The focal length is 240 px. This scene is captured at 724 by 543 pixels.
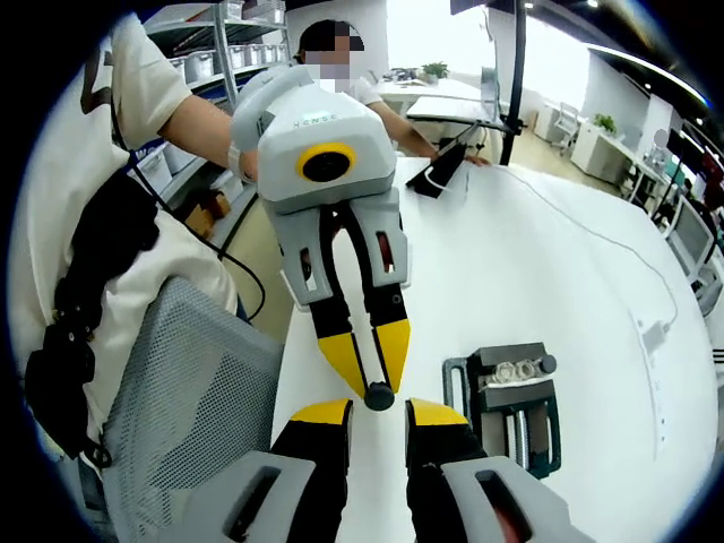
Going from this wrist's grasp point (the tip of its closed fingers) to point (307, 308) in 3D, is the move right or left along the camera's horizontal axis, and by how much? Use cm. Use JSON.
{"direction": "left", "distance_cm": 4.5}

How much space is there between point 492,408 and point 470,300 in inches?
5.92

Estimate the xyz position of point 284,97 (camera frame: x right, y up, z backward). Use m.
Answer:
(-0.047, 0.100, -0.091)

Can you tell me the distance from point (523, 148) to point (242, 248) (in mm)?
3681

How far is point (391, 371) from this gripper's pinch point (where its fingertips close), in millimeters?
21

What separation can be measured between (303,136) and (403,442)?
25.7 centimetres

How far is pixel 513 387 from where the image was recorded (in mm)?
183

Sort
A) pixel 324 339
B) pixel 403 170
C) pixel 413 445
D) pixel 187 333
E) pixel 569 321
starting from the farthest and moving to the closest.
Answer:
pixel 403 170
pixel 569 321
pixel 187 333
pixel 324 339
pixel 413 445

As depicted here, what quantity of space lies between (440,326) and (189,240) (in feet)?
1.002

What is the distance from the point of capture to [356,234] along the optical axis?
157mm

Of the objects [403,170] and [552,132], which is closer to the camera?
[403,170]

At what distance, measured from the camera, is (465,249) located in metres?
0.349

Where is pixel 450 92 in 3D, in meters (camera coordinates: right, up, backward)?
(0.666, 1.684, -1.495)

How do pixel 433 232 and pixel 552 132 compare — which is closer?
pixel 433 232

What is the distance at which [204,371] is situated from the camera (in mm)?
193

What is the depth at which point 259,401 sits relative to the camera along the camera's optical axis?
0.245 m

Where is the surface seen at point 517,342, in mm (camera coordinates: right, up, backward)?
(178, -69, -254)

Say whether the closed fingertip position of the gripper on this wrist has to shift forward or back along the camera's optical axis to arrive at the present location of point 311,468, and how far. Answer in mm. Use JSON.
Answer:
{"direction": "back", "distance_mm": 73}

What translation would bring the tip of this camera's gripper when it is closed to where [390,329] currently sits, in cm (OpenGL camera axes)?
(0.6, 3.5, -1.9)

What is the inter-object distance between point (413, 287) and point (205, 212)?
5.648ft

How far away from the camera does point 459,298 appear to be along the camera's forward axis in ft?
0.978

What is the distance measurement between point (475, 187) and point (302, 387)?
1.623ft

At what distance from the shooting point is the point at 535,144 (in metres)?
2.749

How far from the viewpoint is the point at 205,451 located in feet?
0.524

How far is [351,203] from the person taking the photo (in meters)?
0.147

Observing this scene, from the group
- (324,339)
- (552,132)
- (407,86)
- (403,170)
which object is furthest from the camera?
(552,132)

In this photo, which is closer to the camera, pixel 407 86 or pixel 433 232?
pixel 433 232
